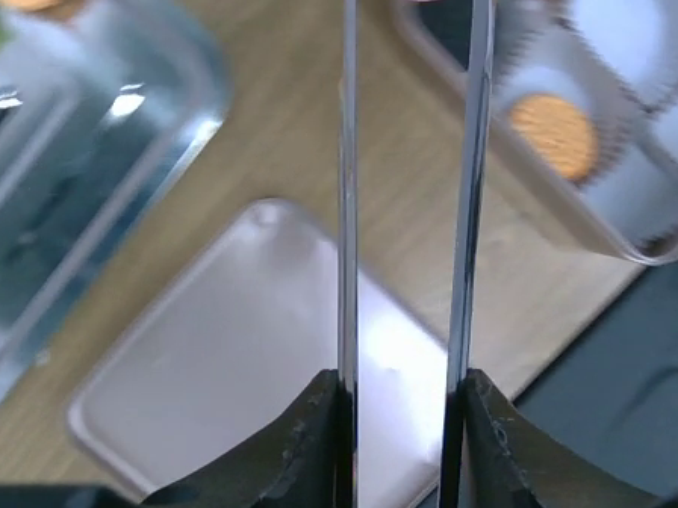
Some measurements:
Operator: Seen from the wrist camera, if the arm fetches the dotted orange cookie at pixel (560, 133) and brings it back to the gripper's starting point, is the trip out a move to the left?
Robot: no
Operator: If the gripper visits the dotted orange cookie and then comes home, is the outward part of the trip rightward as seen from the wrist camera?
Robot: yes
